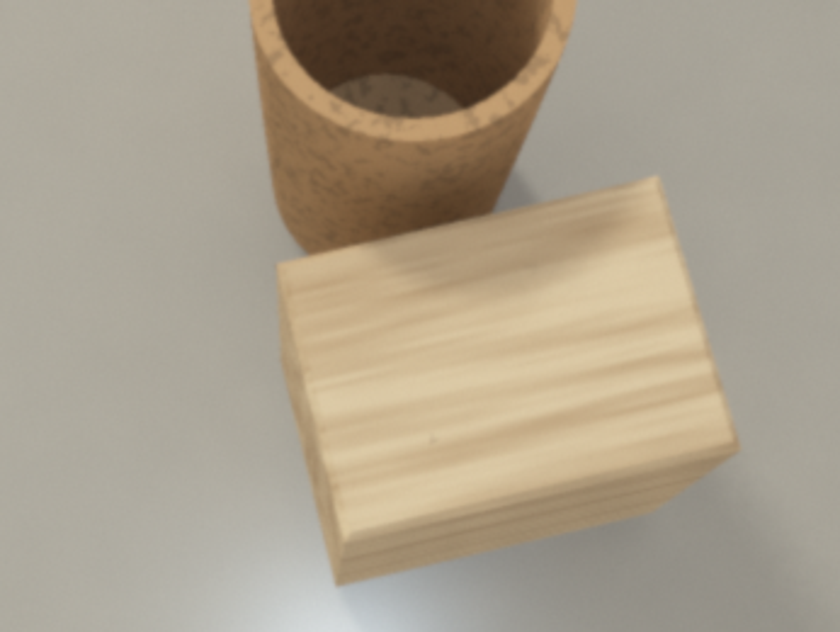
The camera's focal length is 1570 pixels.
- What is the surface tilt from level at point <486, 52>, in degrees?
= 88
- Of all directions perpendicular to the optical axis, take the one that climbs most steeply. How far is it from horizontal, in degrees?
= 16
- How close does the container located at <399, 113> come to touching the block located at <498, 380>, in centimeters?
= 0.8
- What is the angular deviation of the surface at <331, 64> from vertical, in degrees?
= 2
